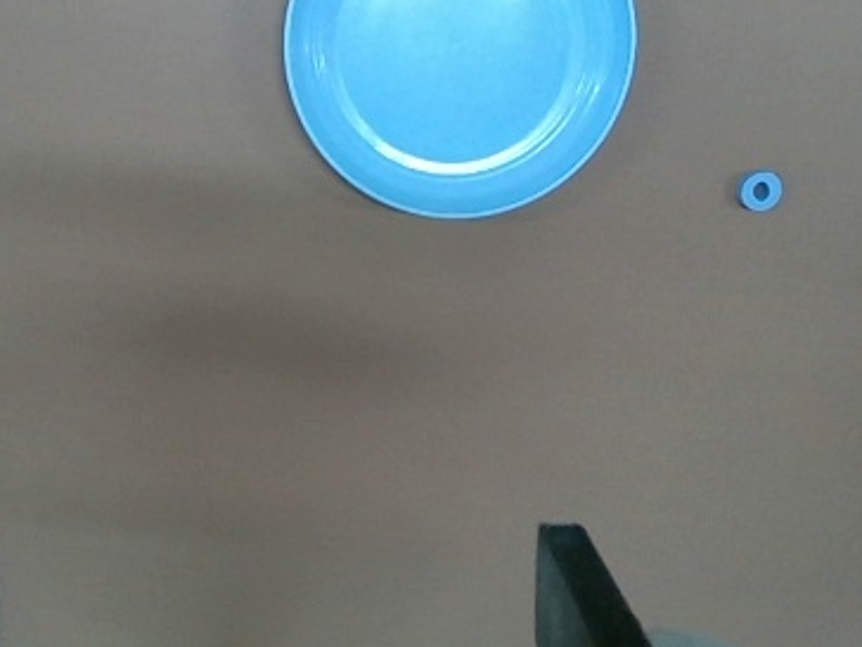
(1) The gripper must shift which way to line up with the blue plate at (458, 39), left or right?
Solution: right
(2) By how much should the gripper move forward to bring its tips level with the blue plate at (458, 39)? I need it in millimetres. A rough figure will do.
Solution: 376 mm
(3) Find how much the blue plate at (458, 39) is above or below the end effector axis, per the wrist camera. I need it in millimetres. A rough figure will do.
Solution: 121 mm up
